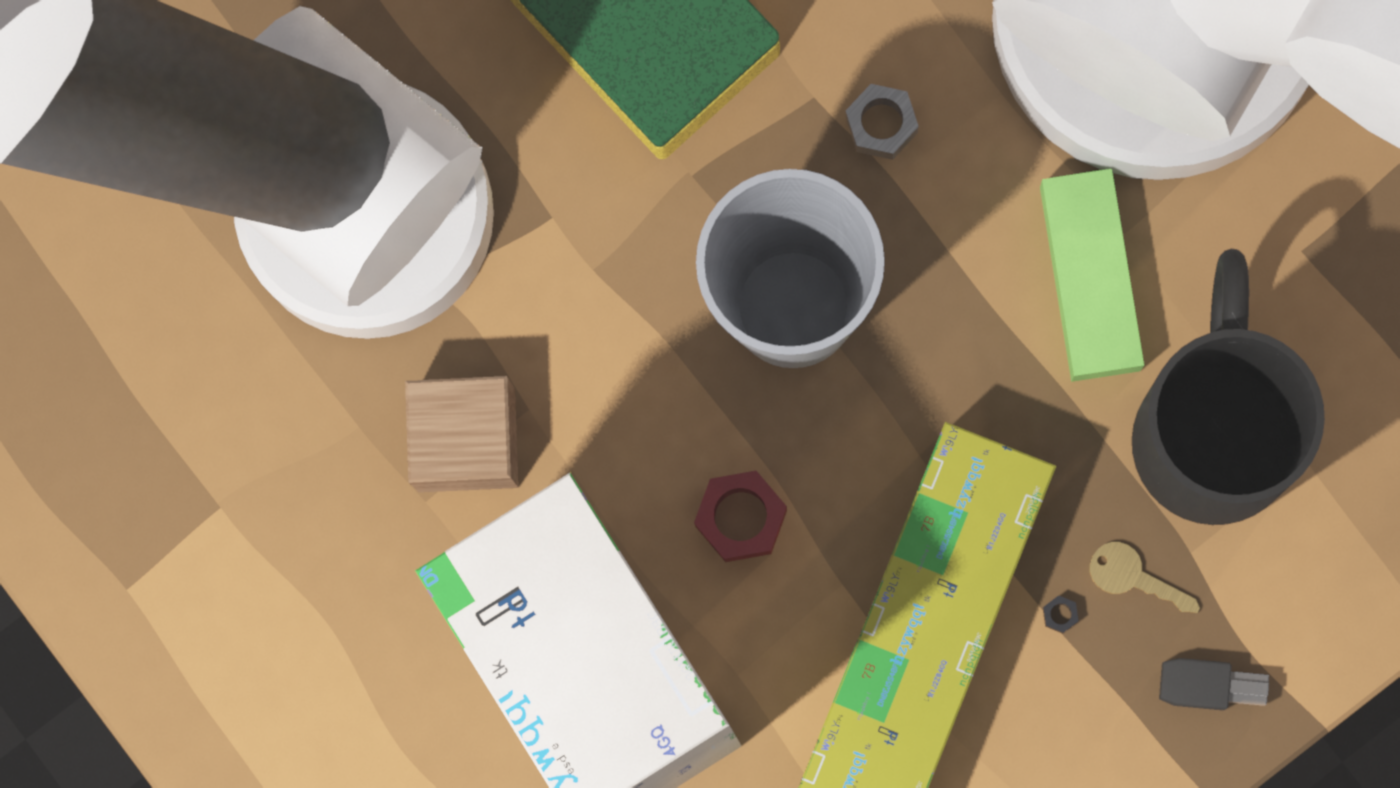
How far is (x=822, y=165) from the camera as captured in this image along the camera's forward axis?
1.571 m

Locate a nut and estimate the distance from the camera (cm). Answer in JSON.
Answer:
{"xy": [881, 98], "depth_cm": 156.2}

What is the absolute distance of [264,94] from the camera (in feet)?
4.038

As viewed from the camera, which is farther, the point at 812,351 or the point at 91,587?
the point at 91,587

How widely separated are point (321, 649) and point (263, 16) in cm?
25.7

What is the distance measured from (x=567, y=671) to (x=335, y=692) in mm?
212

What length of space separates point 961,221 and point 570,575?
0.281 m

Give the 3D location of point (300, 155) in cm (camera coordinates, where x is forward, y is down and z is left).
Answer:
(128.8, -7.8, 13.1)

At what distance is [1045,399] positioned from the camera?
61.26 inches

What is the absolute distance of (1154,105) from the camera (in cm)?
146.1

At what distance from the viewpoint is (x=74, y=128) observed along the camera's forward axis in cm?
105.5

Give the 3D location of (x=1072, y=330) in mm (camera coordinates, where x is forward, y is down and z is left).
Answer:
(1541, -25, -146)

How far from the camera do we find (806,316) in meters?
1.560

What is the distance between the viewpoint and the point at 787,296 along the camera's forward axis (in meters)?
1.561

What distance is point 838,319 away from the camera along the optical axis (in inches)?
61.38

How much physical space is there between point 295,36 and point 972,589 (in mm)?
335

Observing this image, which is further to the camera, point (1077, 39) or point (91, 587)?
point (91, 587)
